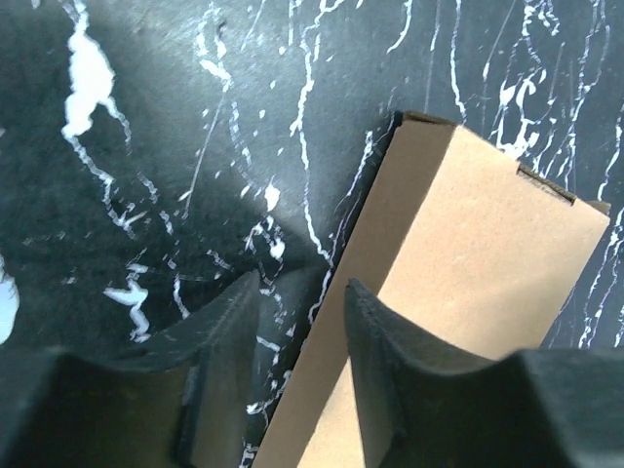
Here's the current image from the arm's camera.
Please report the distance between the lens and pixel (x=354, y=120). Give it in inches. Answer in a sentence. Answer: From the lens, pixel (x=354, y=120) is about 5.9 inches away.
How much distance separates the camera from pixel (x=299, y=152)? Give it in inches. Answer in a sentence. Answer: The camera depth at pixel (x=299, y=152) is 5.7 inches.
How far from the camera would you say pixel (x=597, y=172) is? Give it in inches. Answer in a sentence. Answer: The camera depth at pixel (x=597, y=172) is 9.2 inches.
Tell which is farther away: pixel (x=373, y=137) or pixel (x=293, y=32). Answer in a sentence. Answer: Between pixel (x=373, y=137) and pixel (x=293, y=32), the more distant from the lens is pixel (x=373, y=137).
